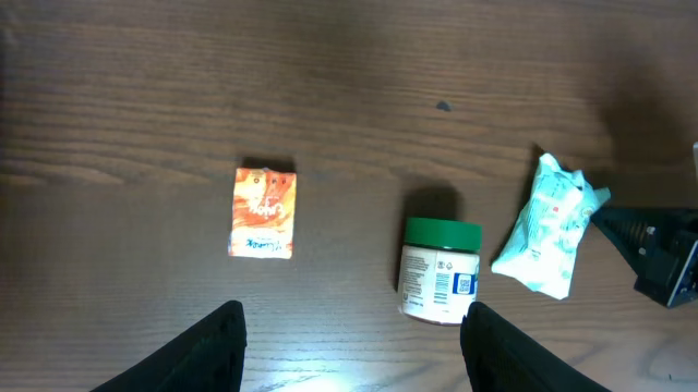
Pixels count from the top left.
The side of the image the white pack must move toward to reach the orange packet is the left.
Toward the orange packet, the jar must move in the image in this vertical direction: up.
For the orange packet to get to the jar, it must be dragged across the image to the right.
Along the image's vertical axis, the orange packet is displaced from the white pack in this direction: up.
